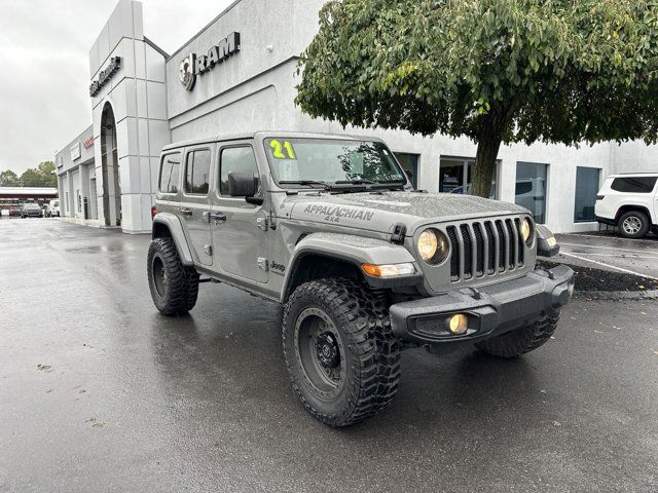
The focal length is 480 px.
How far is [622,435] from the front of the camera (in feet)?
9.73

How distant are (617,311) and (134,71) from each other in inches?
700

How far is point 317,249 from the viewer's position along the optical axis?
3111 mm

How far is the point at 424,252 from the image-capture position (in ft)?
9.53

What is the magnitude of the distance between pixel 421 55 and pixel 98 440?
487 centimetres

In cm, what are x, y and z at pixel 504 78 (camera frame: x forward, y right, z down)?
(512, 189, -181)

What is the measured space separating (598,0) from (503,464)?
5015mm

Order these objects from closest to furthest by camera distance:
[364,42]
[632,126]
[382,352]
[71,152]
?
[382,352], [364,42], [632,126], [71,152]

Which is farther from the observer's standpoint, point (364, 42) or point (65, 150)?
point (65, 150)

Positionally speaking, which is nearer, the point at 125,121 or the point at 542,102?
the point at 542,102

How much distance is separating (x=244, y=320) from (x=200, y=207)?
4.98 ft

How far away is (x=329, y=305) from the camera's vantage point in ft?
9.70

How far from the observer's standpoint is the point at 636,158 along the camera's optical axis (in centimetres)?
1695

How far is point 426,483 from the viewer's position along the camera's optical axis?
251 cm

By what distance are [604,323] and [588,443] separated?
2.97 meters

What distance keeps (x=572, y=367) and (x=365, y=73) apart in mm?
4062

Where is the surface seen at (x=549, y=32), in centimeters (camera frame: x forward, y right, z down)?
(460, 213, -207)

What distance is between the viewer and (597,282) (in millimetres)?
7195

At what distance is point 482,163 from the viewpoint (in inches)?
298

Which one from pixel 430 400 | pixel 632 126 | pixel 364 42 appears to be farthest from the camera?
pixel 632 126

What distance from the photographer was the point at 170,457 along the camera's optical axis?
2758 millimetres

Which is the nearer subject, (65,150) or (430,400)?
(430,400)

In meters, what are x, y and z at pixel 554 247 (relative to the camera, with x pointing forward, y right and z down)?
(3.74, 1.78, 0.00)
